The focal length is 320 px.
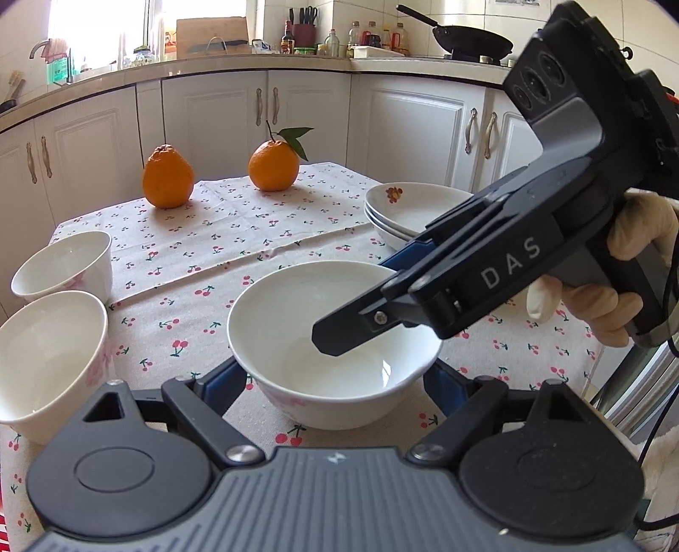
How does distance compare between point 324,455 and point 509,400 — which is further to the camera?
point 509,400

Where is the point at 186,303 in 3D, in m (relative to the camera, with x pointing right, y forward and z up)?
(-0.128, 0.248, -0.016)

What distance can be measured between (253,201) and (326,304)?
0.294 meters

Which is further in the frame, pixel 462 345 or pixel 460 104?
pixel 460 104

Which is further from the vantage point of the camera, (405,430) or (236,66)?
(236,66)

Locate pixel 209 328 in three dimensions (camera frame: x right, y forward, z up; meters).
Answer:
(-0.097, 0.228, -0.033)

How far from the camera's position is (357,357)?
0.625ft

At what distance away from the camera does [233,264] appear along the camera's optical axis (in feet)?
0.972

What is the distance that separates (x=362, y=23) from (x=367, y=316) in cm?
169.4

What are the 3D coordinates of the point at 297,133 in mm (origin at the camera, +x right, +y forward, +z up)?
(-58, 435, 227)

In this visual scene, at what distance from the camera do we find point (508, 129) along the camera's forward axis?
712mm

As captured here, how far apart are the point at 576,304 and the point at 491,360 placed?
97 mm

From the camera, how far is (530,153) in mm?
686

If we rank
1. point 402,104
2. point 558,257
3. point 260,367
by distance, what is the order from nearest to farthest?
point 558,257 < point 260,367 < point 402,104

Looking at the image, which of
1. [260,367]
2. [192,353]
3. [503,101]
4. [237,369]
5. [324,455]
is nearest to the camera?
[324,455]

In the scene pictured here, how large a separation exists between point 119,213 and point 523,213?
1.691 ft

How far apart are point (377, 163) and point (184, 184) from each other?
3.127ft

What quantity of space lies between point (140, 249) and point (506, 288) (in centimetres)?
36.7

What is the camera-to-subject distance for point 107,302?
9.24 inches

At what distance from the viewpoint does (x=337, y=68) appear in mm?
1031

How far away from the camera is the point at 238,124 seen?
995 mm

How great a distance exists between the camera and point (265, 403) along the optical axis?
0.177 m

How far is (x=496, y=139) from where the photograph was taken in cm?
75.7
